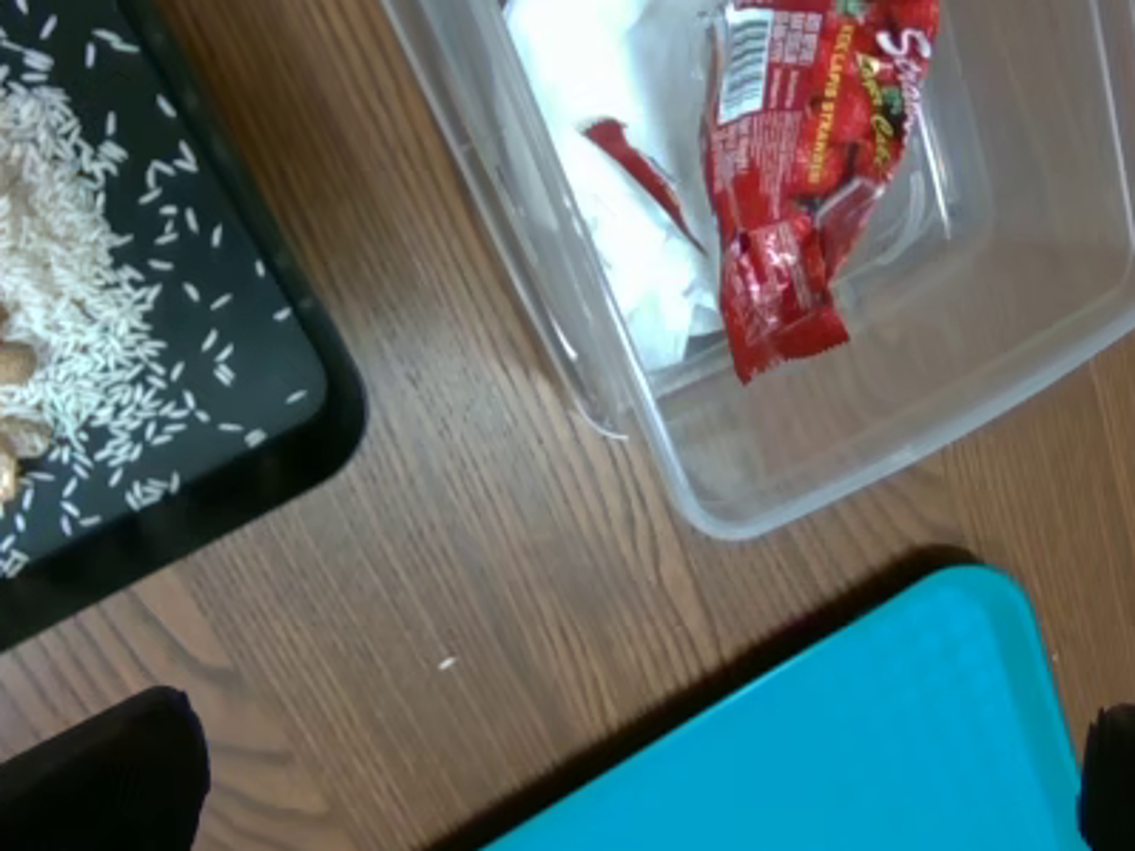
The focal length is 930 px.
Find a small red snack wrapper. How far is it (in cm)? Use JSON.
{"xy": [823, 52], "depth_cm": 26.7}
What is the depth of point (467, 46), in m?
0.288
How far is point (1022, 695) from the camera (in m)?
0.446
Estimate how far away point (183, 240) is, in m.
0.277
